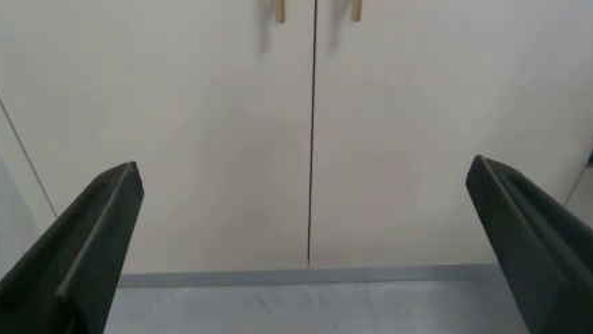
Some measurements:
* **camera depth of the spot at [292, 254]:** 75cm.
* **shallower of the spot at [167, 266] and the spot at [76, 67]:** The spot at [76, 67].
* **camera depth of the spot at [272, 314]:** 83cm.
